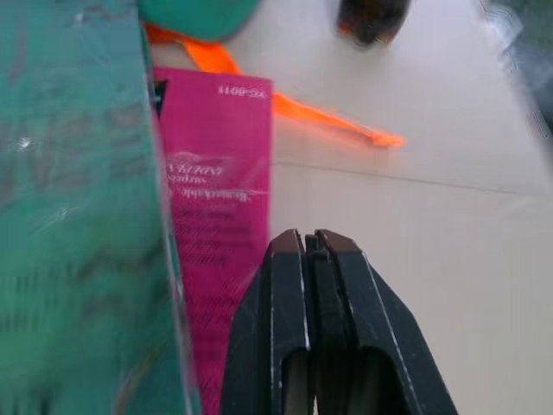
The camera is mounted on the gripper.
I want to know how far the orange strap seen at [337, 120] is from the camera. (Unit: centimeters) 23.6
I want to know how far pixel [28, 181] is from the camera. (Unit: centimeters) 11.8
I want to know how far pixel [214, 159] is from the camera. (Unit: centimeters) 14.8
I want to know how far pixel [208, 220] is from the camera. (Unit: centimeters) 13.6
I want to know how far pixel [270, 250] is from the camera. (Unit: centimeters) 7.7
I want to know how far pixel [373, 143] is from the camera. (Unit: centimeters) 23.6
